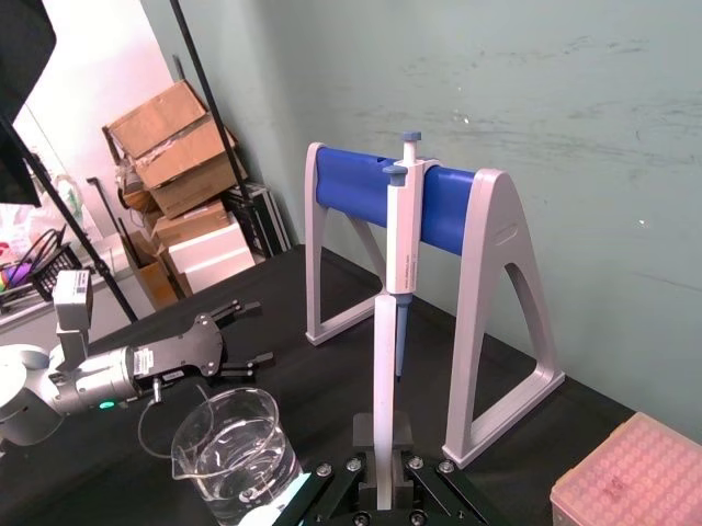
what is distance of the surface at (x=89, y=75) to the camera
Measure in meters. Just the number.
2.097
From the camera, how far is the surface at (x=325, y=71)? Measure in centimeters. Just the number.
109.7
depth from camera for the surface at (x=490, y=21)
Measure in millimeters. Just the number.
665
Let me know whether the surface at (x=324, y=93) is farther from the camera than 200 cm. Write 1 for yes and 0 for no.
0
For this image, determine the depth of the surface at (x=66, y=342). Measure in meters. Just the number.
0.391
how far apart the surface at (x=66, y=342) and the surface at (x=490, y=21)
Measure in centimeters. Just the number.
71.1
